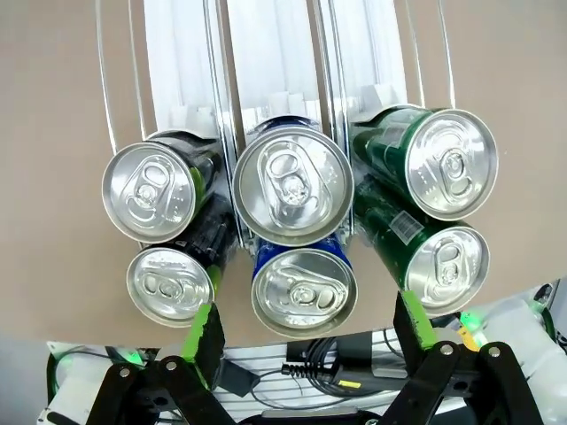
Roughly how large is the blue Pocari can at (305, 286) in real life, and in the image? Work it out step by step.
Real span: about 5.1 cm
Edge pixels: (252, 290), (356, 284)
Span in pixels = sqrt((356 - 252)^2 + (290 - 284)^2) = 104 px
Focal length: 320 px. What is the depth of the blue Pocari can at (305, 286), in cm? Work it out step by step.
Distance from the camera = focal length * real span / span in pixels = 320 * 5.1 / 104 = 15.7 cm
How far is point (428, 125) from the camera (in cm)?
12.7
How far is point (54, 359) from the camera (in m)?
0.534
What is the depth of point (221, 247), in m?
0.203
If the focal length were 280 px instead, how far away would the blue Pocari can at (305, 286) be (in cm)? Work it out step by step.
Distance from the camera = focal length * real span / span in pixels = 280 * 5.1 / 104 = 13.7 cm
